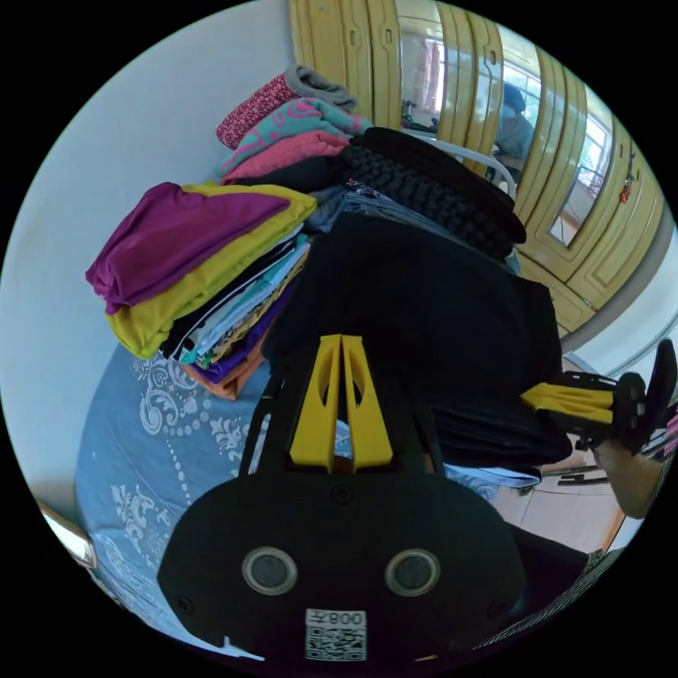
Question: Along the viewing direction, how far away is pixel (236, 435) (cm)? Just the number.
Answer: 47.1

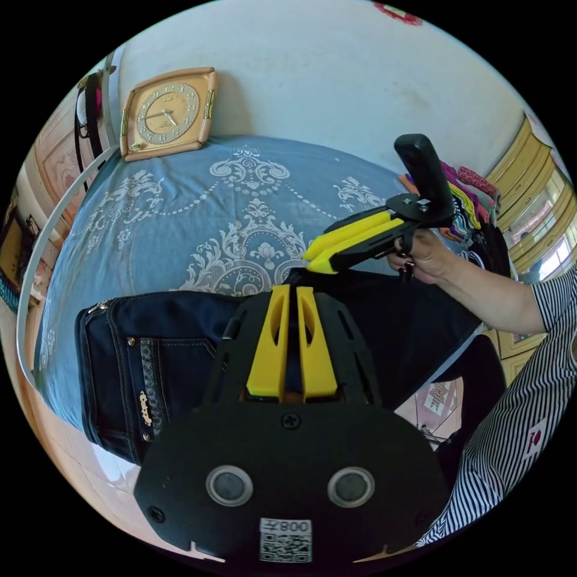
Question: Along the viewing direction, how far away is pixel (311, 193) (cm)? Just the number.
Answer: 63.2

